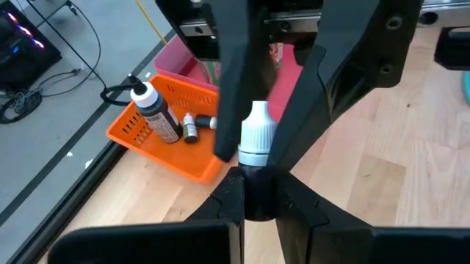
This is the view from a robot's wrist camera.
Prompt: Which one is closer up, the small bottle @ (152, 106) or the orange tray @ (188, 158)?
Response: The small bottle.

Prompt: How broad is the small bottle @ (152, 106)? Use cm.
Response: I'd put it at 3.2 centimeters.

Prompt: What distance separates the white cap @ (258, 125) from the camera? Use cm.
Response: That's 9.3 centimeters.

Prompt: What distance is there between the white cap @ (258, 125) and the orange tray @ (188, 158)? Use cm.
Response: approx 24.8 centimeters

